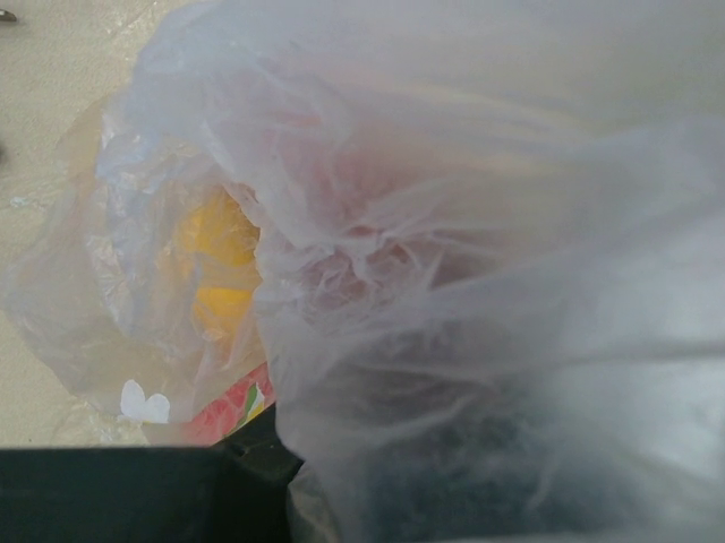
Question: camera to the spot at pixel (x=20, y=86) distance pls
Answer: 26.1 cm

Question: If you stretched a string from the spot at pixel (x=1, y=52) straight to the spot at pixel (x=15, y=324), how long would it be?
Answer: 14.5 cm

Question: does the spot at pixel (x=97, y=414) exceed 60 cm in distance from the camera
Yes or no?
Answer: no

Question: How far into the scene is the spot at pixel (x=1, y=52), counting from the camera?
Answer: 25.8 cm

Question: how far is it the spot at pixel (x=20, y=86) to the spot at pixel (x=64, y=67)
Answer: 2.5 cm

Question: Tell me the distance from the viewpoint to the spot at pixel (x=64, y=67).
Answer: 26.2 cm

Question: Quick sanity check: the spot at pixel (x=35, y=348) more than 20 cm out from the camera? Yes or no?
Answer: yes

